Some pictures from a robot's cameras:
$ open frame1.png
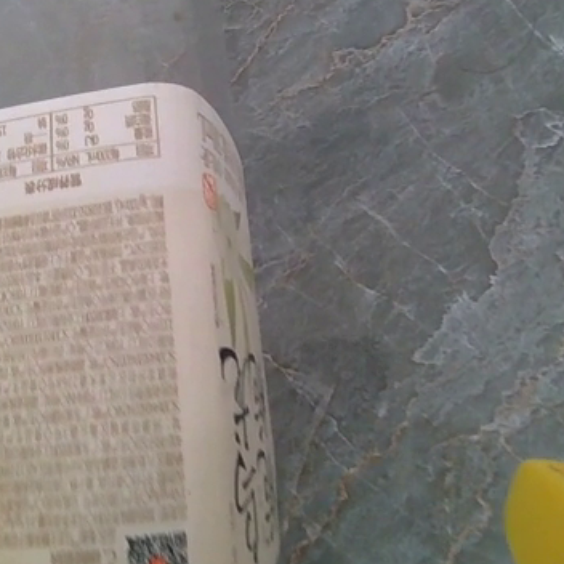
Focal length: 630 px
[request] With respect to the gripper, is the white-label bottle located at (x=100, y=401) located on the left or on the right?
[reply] left
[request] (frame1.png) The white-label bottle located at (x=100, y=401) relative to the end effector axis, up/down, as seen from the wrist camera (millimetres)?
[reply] up 14
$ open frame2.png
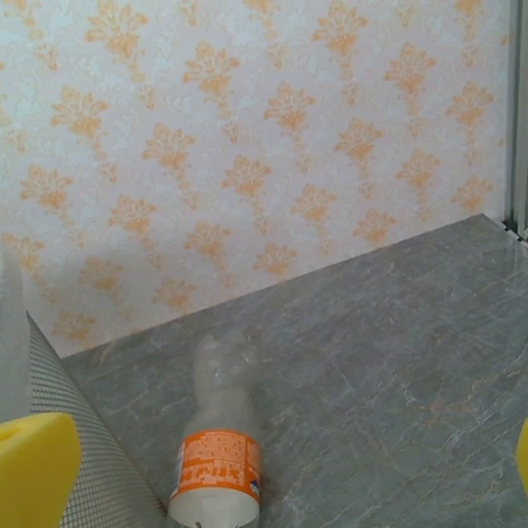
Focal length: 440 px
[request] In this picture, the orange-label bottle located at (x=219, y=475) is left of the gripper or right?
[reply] left
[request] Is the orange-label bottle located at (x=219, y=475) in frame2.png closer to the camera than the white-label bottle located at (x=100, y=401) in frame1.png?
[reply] no
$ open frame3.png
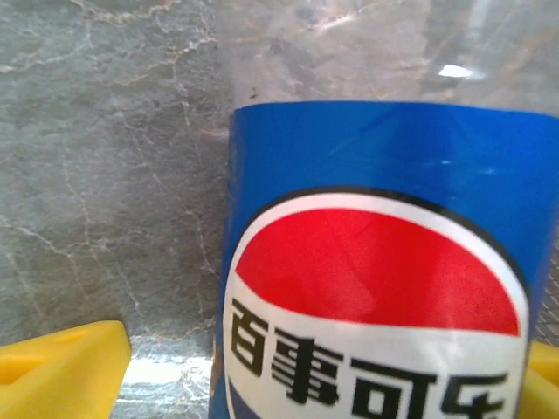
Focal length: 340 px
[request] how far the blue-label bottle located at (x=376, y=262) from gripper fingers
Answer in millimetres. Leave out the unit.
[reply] 54
